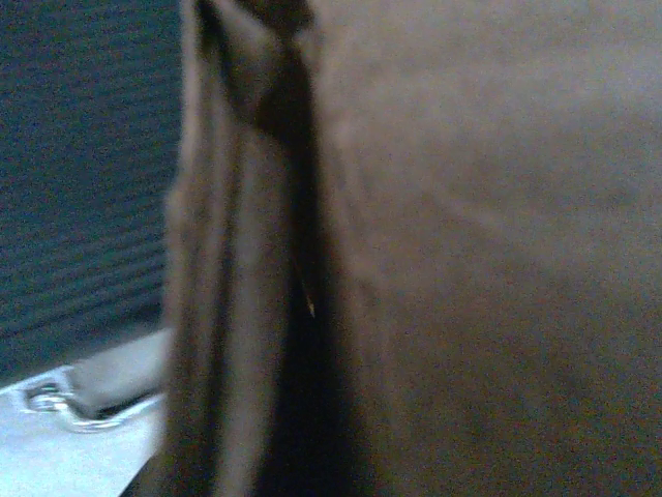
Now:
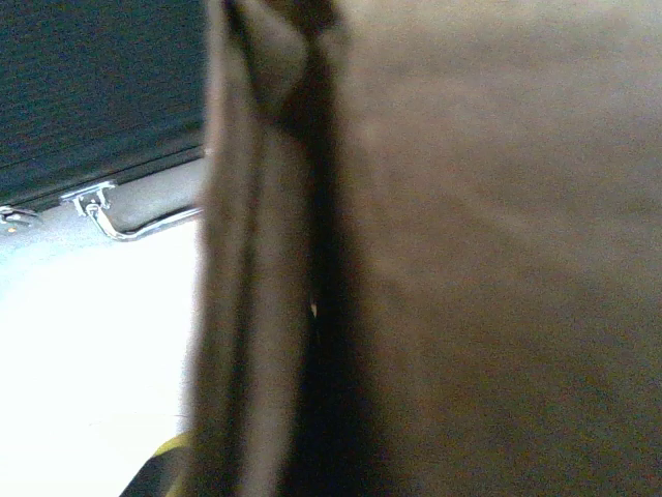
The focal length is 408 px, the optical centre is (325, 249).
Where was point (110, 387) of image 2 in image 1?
out of view
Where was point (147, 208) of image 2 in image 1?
[135, 369]
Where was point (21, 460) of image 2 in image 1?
out of view
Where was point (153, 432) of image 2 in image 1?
out of view
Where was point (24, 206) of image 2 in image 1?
out of view
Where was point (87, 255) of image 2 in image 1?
[33, 450]
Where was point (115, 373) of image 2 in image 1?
out of view
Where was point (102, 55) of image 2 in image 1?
[76, 165]
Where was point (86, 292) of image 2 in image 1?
out of view
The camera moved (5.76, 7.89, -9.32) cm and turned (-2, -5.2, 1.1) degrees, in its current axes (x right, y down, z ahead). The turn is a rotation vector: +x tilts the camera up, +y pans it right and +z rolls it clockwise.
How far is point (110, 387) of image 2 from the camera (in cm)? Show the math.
Match in image 1: out of view, so can't triangulate
Depth ≈ 28.1 cm
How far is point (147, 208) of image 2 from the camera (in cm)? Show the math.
Match in image 1: (135, 369)
Lens distortion: small
Without the rotation = (135, 369) rotated by (2, 5.2, -1.1) degrees = (182, 353)
Parallax in y = 353 - 208 = 145 px
Pixels from centre = 353 - 249 = 104 px
Depth = (focal length × move down - pixels from centre × move ahead) / parallax = (408 × 7.89 - 104 × (-9.32)) / 145 = (3219.12 - (-969.28)) / 145 = 4188.4 / 145 = 28.9 cm
